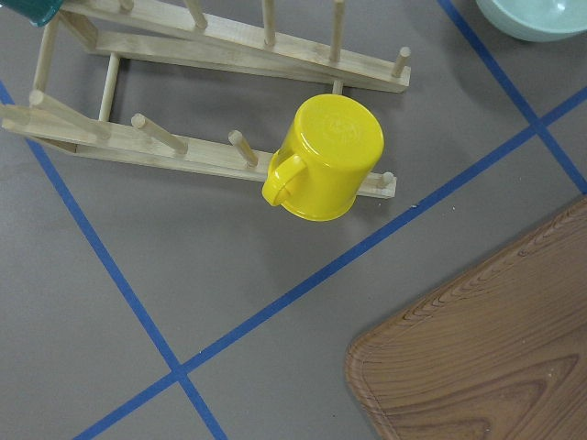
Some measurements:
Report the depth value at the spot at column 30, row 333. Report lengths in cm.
39.9 cm
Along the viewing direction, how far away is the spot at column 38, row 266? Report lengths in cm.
40.2 cm
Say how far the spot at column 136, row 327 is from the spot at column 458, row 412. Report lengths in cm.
29.6 cm
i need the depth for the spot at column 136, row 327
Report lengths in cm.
39.5 cm
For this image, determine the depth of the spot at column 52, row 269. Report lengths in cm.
40.2 cm
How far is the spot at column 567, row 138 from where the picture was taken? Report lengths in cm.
38.9 cm
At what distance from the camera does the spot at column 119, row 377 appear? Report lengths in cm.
39.3 cm
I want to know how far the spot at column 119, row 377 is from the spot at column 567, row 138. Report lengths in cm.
46.7 cm
